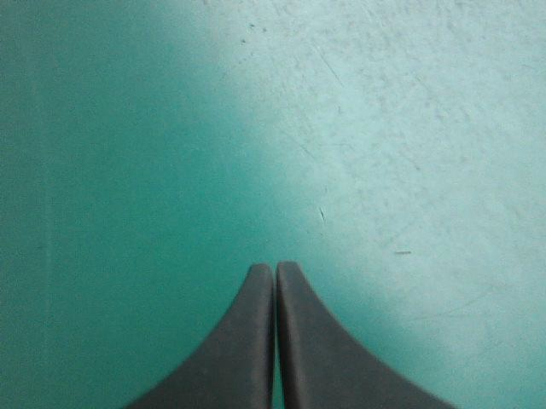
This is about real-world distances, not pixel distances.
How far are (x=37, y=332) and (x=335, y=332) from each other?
0.855ft

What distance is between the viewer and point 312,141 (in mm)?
267

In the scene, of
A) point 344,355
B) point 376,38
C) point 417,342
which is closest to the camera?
point 344,355

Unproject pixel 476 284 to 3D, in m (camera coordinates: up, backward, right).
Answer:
(-0.054, -0.228, 0.111)

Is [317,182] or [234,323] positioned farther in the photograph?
[317,182]

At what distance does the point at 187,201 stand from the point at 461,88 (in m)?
0.184

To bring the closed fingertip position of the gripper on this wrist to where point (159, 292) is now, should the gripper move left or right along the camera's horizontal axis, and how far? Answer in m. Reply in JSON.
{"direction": "left", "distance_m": 0.070}

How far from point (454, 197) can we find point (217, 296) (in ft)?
0.490

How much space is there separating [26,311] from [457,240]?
0.272 metres

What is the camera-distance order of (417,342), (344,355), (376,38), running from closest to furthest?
(344,355) → (417,342) → (376,38)

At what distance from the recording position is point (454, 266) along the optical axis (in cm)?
23.2

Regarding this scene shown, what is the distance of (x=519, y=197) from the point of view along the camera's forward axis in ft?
0.766

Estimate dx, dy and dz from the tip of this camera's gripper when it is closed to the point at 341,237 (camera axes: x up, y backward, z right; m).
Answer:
(0.000, -0.128, 0.041)

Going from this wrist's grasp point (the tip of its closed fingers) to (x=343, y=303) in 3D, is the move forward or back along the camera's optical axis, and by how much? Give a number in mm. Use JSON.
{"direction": "forward", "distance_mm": 119}

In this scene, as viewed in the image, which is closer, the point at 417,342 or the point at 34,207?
the point at 417,342

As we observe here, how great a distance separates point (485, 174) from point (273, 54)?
0.153 m

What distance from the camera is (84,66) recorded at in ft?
1.050

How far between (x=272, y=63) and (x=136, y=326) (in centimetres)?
19.1

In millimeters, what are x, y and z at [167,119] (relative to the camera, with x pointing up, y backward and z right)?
(45, -294, -71)

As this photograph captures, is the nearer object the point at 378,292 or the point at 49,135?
the point at 378,292

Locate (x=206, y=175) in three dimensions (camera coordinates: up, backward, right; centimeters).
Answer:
(0.6, -27.7, -4.2)

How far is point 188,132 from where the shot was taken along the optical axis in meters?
0.288

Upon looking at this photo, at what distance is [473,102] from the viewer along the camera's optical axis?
251mm

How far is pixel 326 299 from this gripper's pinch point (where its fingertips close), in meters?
0.130

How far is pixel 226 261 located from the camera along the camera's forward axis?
26.0 cm

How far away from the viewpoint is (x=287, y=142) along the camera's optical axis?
27.0 centimetres

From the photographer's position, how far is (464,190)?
240 millimetres
